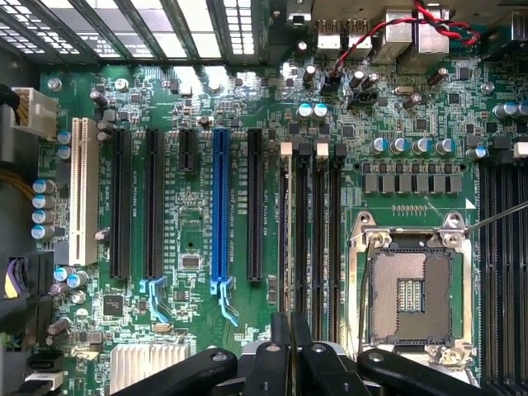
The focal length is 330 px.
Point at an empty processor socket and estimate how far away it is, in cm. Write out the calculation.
Location: (409, 292)
Edge pixels: (410, 249), (410, 344)
Apparent size = 344 - 249 = 95 px
Actual size ≈ 5.8 cm
Distance = focal length * actual size / apparent size = 330 * 5.8 / 95 = 20.1 cm
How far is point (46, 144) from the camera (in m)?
0.20
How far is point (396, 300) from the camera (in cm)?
19.9
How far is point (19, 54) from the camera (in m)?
0.19
